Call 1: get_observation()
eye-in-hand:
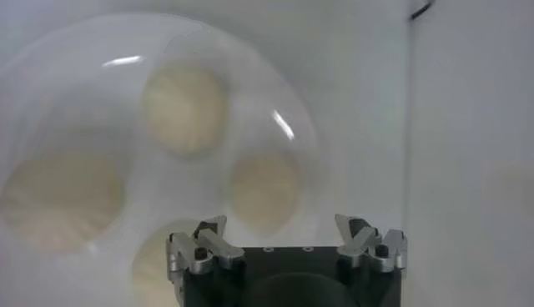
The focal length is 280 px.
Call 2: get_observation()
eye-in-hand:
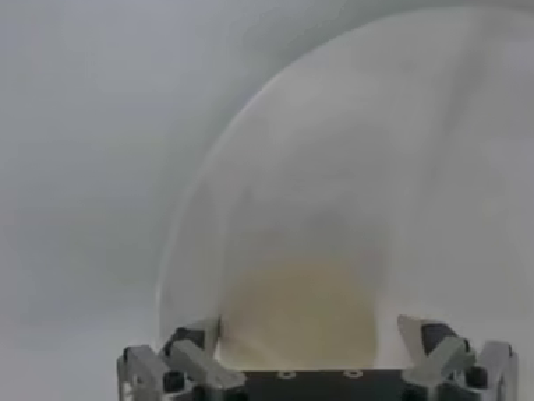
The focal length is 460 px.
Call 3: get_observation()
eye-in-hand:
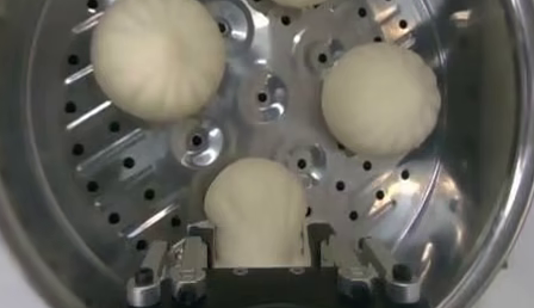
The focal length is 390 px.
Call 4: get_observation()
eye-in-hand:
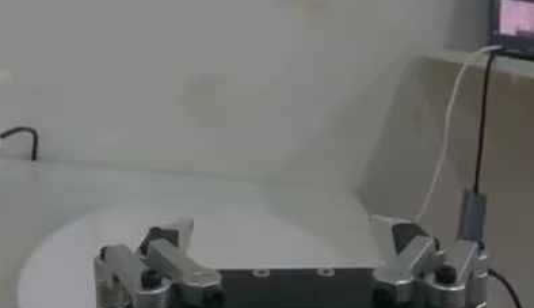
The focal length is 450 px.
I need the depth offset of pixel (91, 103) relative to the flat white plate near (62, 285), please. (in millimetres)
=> 316
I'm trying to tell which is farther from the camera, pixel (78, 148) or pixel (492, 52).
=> pixel (78, 148)
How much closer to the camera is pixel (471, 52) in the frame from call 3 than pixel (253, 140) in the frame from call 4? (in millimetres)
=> 508
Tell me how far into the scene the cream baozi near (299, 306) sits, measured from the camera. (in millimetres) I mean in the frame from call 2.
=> 244
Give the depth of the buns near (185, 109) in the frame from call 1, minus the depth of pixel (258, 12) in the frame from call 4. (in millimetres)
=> -430
